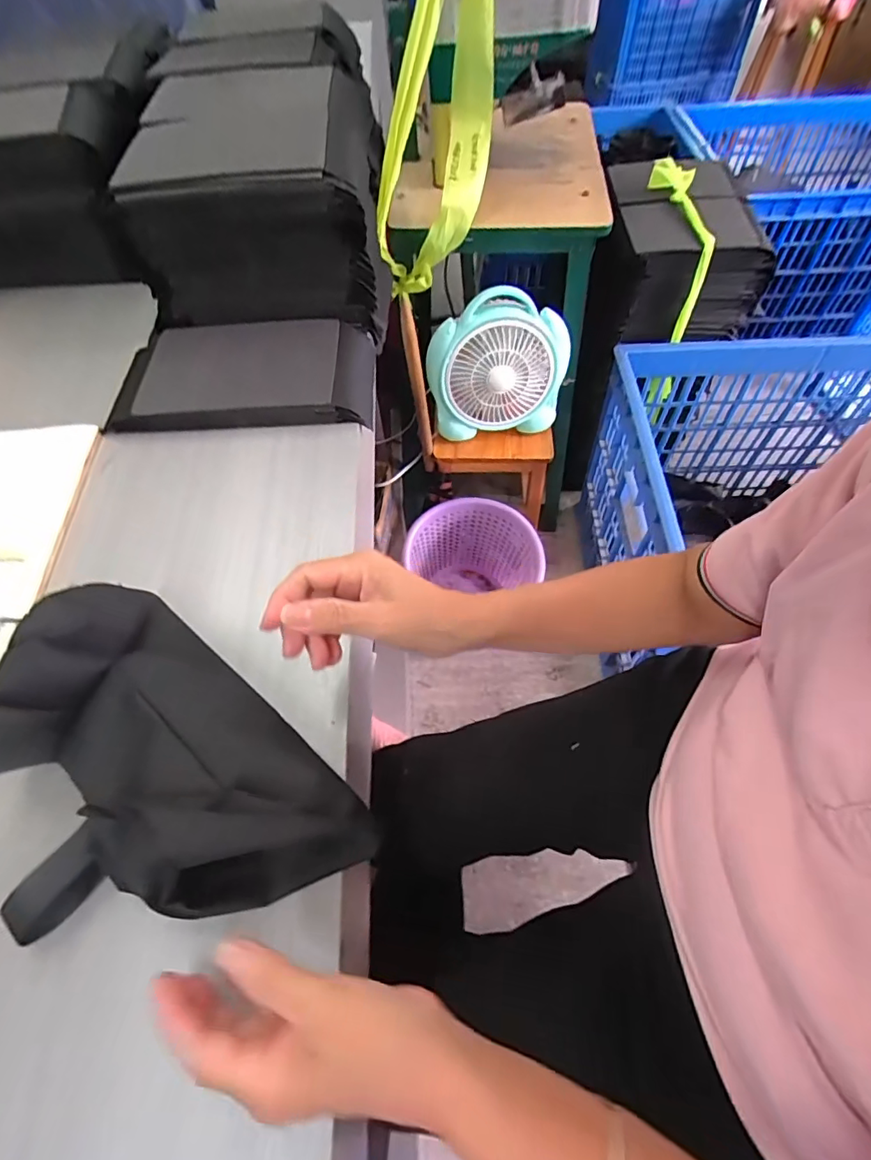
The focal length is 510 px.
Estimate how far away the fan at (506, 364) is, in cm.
88.0
